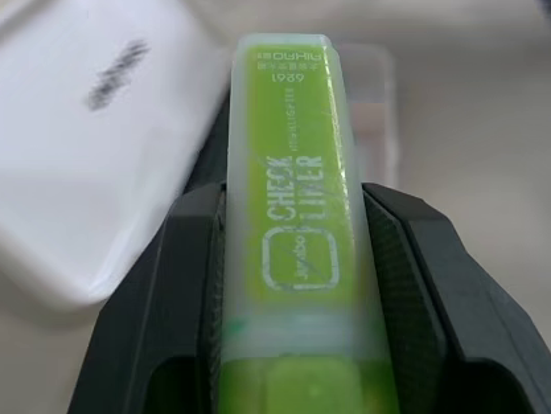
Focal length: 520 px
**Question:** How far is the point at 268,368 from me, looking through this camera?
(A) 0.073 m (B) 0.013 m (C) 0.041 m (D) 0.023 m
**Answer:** A

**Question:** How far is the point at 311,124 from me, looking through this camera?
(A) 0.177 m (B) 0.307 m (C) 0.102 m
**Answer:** C

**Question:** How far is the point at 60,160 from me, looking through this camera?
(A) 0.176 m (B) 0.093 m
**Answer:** A

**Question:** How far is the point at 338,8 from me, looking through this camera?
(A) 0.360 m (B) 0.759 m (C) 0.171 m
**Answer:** A

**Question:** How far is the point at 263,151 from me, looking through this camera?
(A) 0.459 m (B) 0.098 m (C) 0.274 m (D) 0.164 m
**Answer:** B

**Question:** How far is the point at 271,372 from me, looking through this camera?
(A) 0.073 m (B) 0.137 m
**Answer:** A

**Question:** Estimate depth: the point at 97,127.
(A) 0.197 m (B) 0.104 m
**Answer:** A

